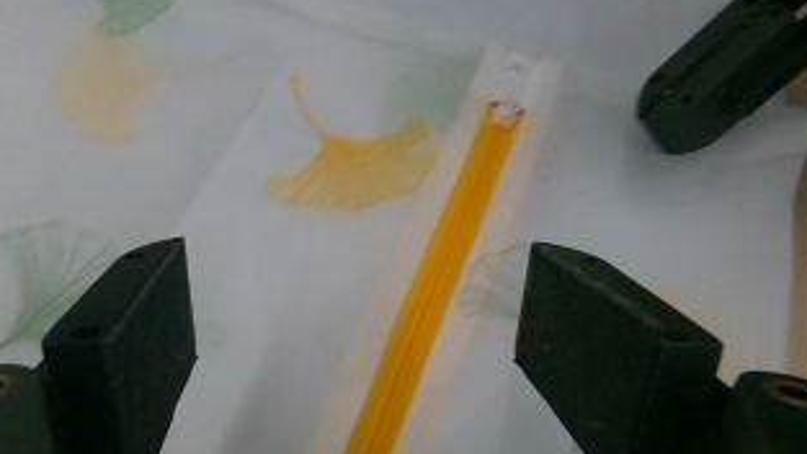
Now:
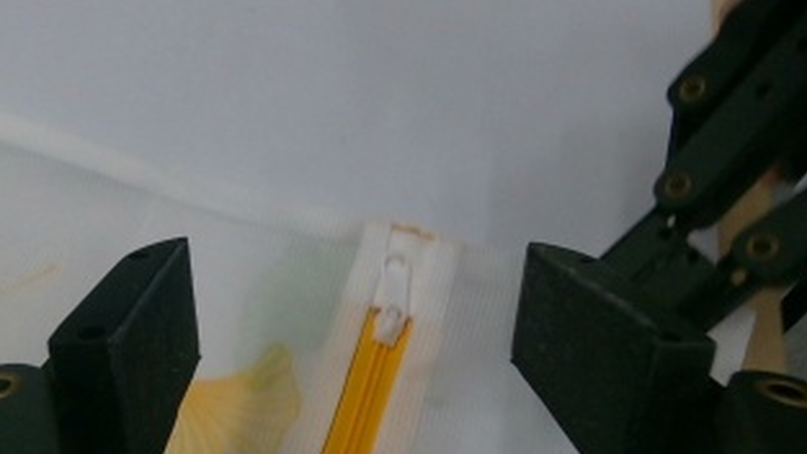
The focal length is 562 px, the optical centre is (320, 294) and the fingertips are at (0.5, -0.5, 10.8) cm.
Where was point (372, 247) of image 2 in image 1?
[492, 61]
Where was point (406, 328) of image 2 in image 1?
[519, 117]
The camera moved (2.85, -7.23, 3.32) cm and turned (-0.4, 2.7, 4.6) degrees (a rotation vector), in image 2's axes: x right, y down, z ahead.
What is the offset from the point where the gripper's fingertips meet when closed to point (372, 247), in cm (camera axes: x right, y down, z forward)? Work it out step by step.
Match in image 1: (492, 61)
Lens distortion: small
Corrected for the turn = (492, 61) rotated by (0.4, -2.7, -4.6) degrees = (445, 47)
Disparity in y = 47 - 247 = -200 px
Pixels from centre = 47 - 294 = -247 px
Depth = (focal length * move down - pixels from centre * move ahead) / disparity = (562 * (-7.23) - (-247) * 3.32) / (-200) = (-4063.26 - (-820.04)) / (-200) = -3243.22 / (-200) = 16.2 cm
Right of the camera = (x - centre x) * depth / focal length = (372 - 320) * 16.2 / 562 = 1.5 cm
Down from the camera = (y - centre y) * depth / focal length = (247 - 294) * 16.2 / 562 = -1.4 cm
Offset = (right, down, depth) - fingertips = (1.5, -1.4, 16.2) - (0.5, -0.5, 10.8) = (1.0, -0.9, 5.4) cm
If I closed now, would that point be between the fingertips? no
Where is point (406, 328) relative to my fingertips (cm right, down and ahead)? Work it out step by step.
Match in image 1: (519, 117)
Lens distortion: small
Corrected for the turn = (519, 117) rotated by (0.4, -2.7, -4.6) degrees = (475, 101)
Disparity in y = 101 - 328 = -227 px
Pixels from centre = 101 - 294 = -193 px
Depth = (focal length * move down - pixels from centre * move ahead) / disparity = (562 * (-7.23) - (-193) * 3.32) / (-227) = (-4063.26 - (-640.76)) / (-227) = -3422.5 / (-227) = 15.1 cm
Right of the camera = (x - centre x) * depth / focal length = (406 - 320) * 15.1 / 562 = 2.3 cm
Down from the camera = (y - centre y) * depth / focal length = (328 - 294) * 15.1 / 562 = 0.9 cm
Offset = (right, down, depth) - fingertips = (2.3, 0.9, 15.1) - (0.5, -0.5, 10.8) = (1.8, 1.4, 4.3) cm
If I closed now, would that point be between the fingertips? no
